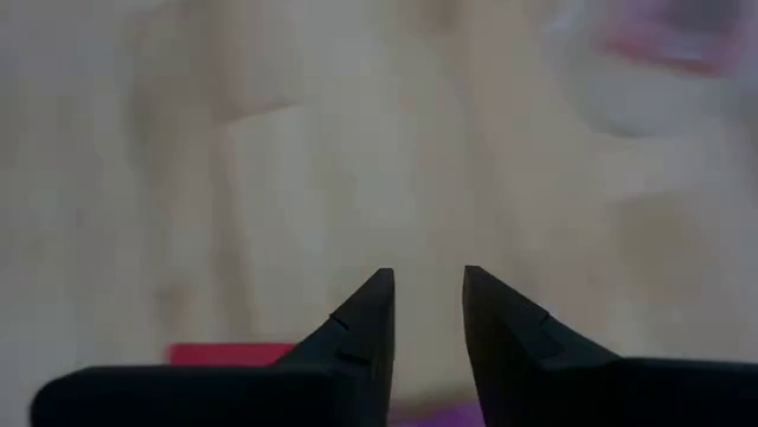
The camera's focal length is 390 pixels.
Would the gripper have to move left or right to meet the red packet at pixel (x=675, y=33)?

Right

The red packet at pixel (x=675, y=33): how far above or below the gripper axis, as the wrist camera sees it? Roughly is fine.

Up: 74 mm

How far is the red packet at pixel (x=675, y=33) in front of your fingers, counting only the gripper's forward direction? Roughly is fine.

114 mm

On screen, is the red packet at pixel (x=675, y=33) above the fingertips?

Yes

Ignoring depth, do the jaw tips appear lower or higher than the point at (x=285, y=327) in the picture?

Higher

